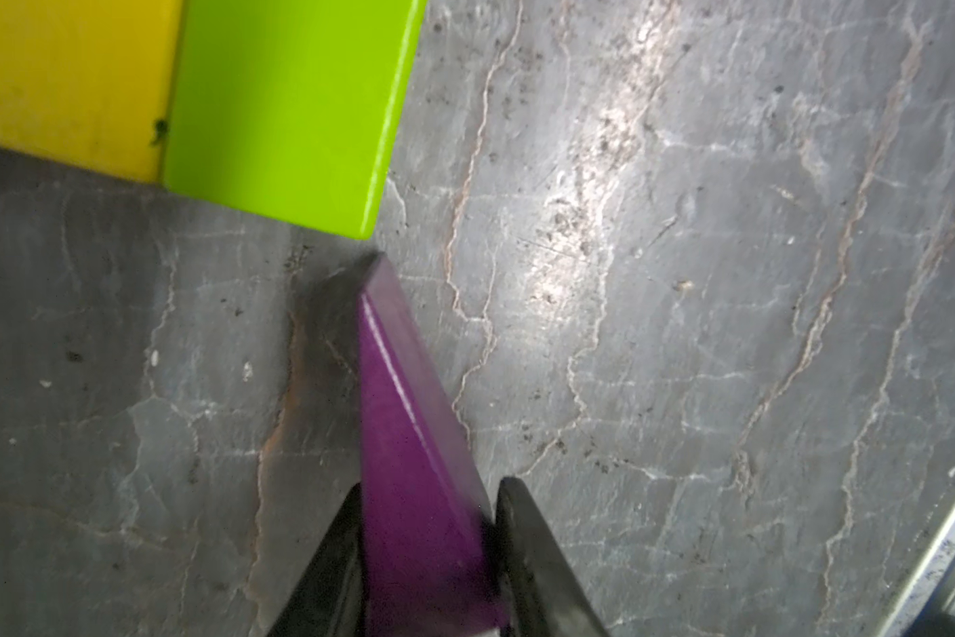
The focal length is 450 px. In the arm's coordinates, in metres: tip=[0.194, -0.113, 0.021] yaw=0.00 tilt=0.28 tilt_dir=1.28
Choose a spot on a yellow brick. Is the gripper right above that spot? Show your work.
Yellow brick: pixel (39, 6)
Spot straight below the gripper: (436, 510)
Gap right in the picture ~ -0.048 m
Gap up in the picture ~ 0.085 m
Picture right, in the arm's axes = (cos(yaw), sin(yaw)) = (cos(0.00), sin(0.00)) = (1.000, 0.000)
Picture up, in the arm's axes = (-sin(yaw), cos(yaw)) = (0.000, 1.000)
Move = gap right * picture right + gap up * picture up = -0.048 * (1.000, 0.000) + 0.085 * (0.000, 1.000) = (-0.048, 0.085) m
Goal = tip + move = (0.194, -0.113) + (-0.048, 0.085) = (0.146, -0.028) m
Distance to move = sqrt((-0.048)**2 + 0.085**2) = 0.098 m
Lined up (within 0.02 m)? 0.098 >= 0.02, so no
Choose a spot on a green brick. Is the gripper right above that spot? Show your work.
Green brick: pixel (293, 42)
Spot straight below the gripper: (436, 510)
Gap right in the picture ~ -0.019 m
Gap up in the picture ~ 0.082 m
Picture right, in the arm's axes = (cos(yaw), sin(yaw)) = (cos(0.00), sin(0.00)) = (1.000, 0.000)
Picture up, in the arm's axes = (-sin(yaw), cos(yaw)) = (0.000, 1.000)
Move = gap right * picture right + gap up * picture up = -0.019 * (1.000, 0.000) + 0.082 * (0.000, 1.000) = (-0.019, 0.082) m
Goal = tip + move = (0.194, -0.113) + (-0.019, 0.082) = (0.175, -0.031) m
Distance to move = sqrt((-0.019)**2 + 0.082**2) = 0.084 m
Lined up (within 0.02 m)? 0.084 >= 0.02, so no
